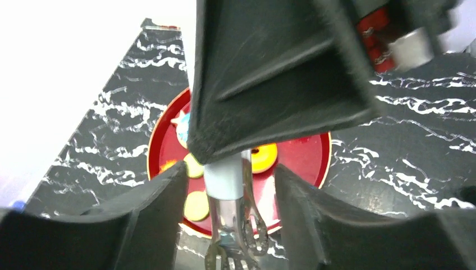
the red plate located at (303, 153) sideways distance from gripper (inches): right: 4.5
